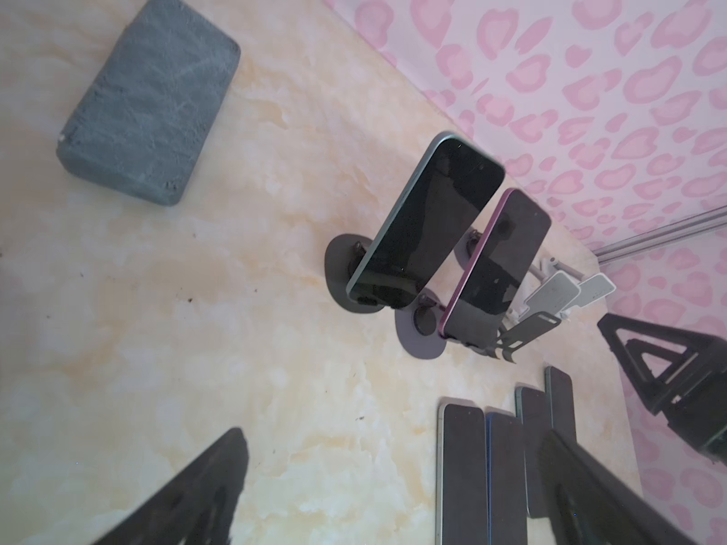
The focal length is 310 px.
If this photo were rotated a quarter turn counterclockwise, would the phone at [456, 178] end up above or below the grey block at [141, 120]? above
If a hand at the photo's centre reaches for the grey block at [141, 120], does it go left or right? left
